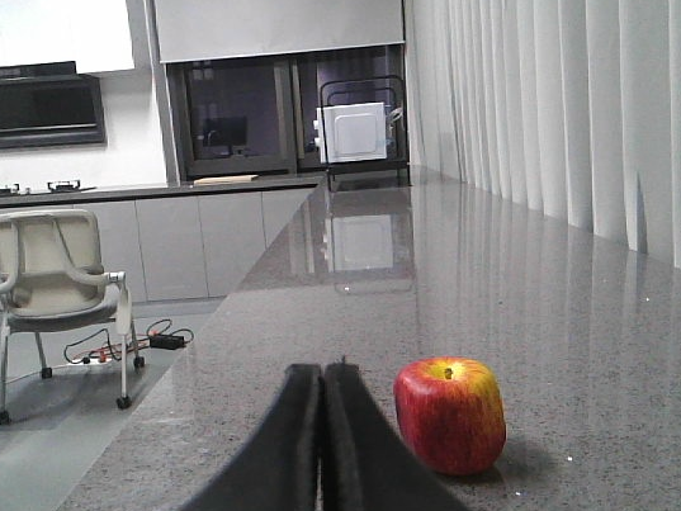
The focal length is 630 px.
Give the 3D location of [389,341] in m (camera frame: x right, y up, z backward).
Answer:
(0.053, -0.094, -0.680)

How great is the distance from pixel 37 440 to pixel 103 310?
579mm

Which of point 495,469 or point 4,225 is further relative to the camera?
point 4,225

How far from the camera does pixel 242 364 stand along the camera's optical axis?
640 mm

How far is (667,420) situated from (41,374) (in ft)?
10.852

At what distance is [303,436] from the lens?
0.089 meters

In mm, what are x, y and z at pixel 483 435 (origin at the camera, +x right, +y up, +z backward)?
(87, -110, -386)

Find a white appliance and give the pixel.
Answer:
(355, 132)

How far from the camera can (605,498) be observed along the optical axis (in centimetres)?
36.8

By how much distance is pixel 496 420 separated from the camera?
0.390m

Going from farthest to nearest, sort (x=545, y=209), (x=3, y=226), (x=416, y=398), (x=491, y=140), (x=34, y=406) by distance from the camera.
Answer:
1. (x=34, y=406)
2. (x=3, y=226)
3. (x=491, y=140)
4. (x=545, y=209)
5. (x=416, y=398)

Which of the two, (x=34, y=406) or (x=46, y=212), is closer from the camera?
(x=46, y=212)

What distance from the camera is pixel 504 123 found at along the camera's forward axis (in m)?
1.833

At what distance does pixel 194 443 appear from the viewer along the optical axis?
474mm

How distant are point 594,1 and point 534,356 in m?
0.801

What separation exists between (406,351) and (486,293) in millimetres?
252

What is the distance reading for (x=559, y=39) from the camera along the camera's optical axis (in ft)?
4.458

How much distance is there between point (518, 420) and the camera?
0.474 metres
